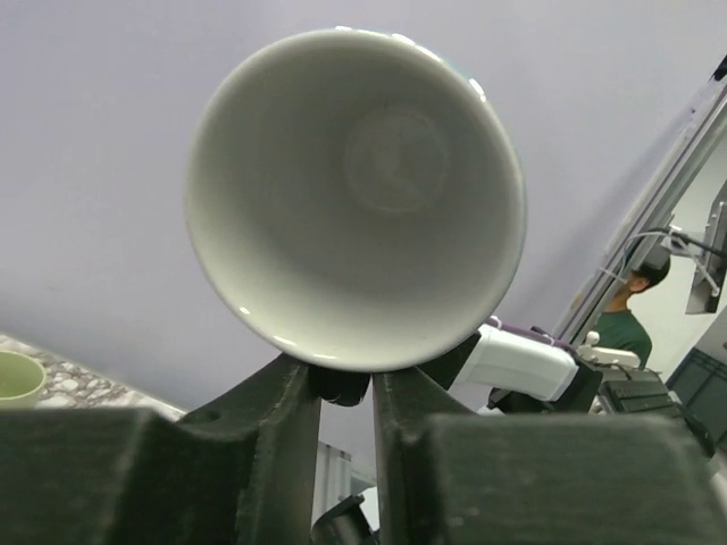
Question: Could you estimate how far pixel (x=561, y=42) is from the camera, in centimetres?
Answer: 62.7

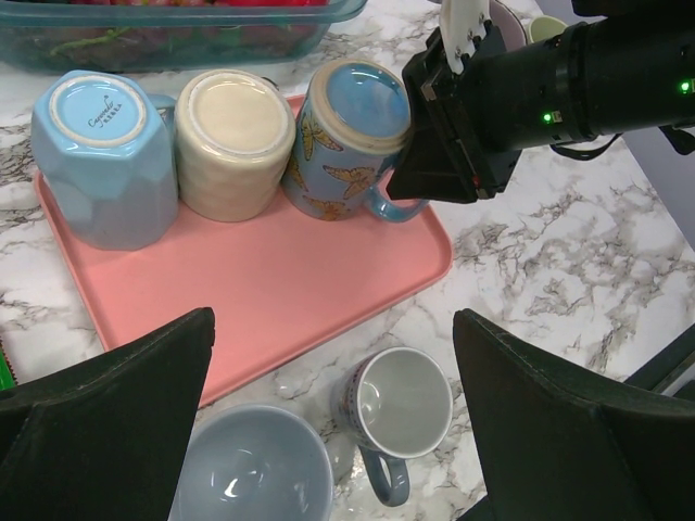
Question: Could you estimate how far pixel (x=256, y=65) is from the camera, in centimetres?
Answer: 42.3

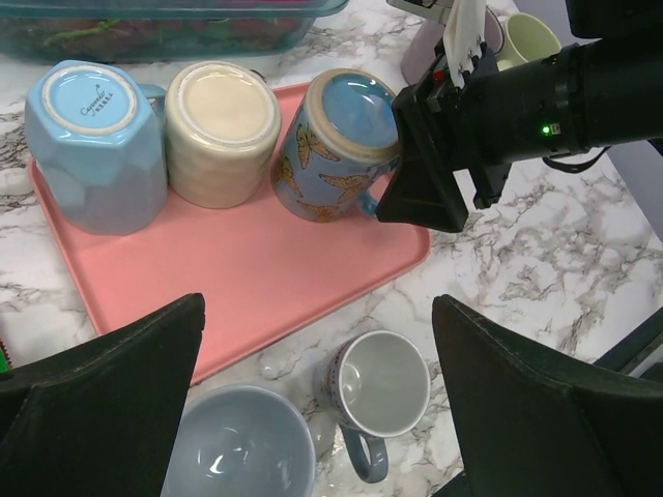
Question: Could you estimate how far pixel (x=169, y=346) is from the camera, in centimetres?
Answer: 11.9

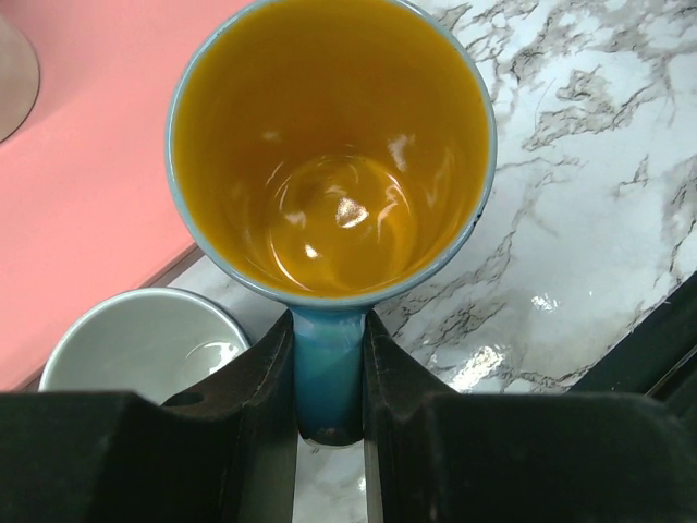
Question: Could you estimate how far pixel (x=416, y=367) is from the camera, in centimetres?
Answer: 9.3

